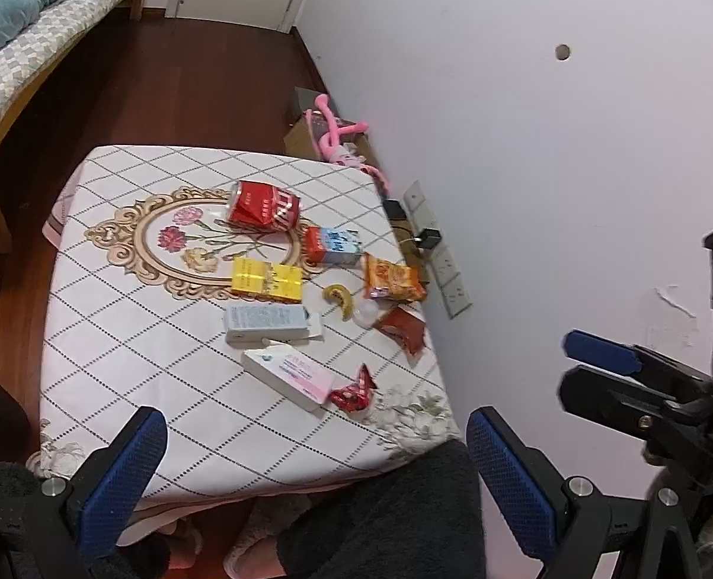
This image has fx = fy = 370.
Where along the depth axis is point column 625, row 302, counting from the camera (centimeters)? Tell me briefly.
Looks like 56.2 centimeters.
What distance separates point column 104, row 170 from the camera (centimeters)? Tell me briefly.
Maybe 46.8 centimeters.
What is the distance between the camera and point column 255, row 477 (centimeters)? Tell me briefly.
Looks like 36.2 centimeters.
